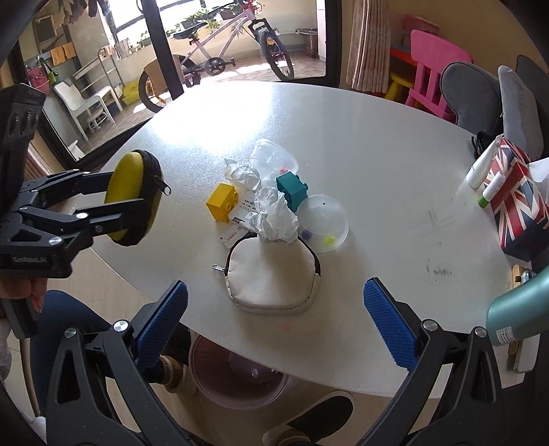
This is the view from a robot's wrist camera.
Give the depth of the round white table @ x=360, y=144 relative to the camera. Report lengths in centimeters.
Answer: Roughly 29.5 centimeters from the viewpoint.
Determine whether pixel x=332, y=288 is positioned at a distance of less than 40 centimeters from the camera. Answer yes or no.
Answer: yes
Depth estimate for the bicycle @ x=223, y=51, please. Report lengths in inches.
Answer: 45.1 inches, roughly.
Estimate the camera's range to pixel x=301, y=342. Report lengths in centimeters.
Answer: Depth: 16.3 centimeters.
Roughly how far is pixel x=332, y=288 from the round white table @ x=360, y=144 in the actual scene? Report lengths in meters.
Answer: ~0.228 meters
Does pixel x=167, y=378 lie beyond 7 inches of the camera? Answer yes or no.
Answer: yes
